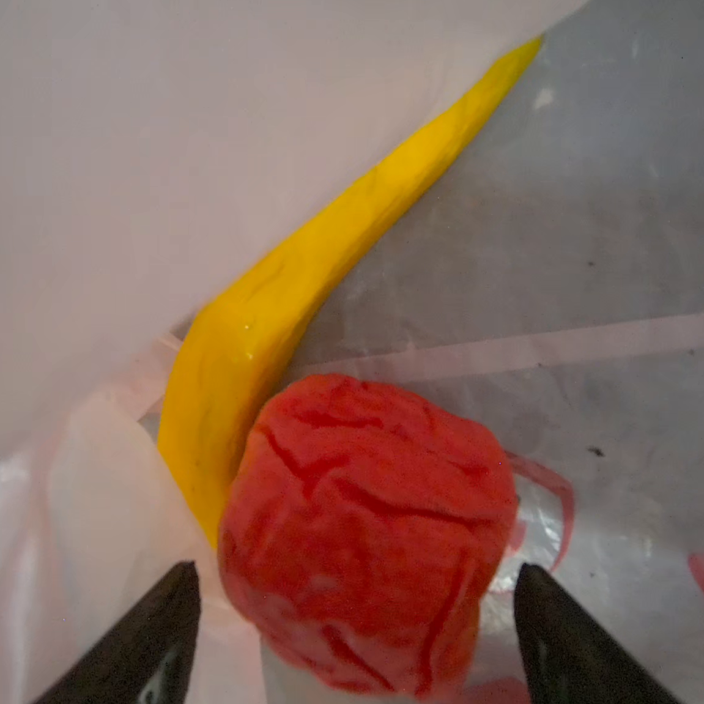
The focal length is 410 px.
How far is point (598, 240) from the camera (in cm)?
11.9
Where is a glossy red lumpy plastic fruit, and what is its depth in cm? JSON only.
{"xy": [370, 514], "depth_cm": 7.9}
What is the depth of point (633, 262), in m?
0.118
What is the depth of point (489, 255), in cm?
12.6
